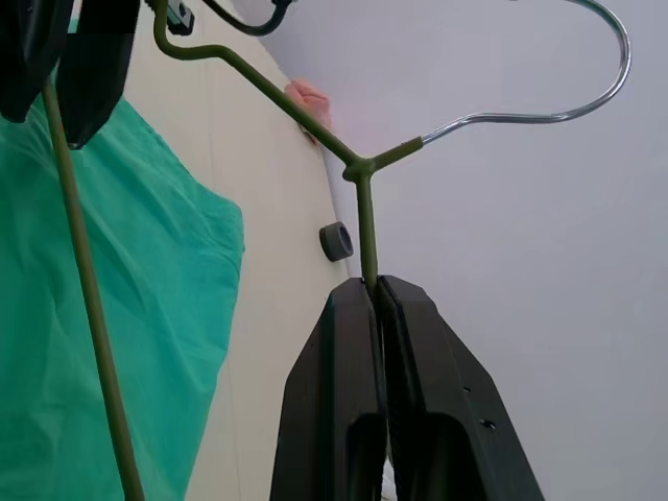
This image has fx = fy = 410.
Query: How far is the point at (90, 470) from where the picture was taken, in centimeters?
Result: roughly 18.2 centimeters
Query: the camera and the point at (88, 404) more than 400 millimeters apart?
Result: no
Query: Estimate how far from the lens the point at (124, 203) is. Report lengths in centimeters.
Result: roughly 29.5 centimeters
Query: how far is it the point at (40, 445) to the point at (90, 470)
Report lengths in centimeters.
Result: roughly 2.4 centimeters
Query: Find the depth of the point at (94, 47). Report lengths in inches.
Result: roughly 6.6 inches
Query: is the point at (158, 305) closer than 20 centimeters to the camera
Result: no
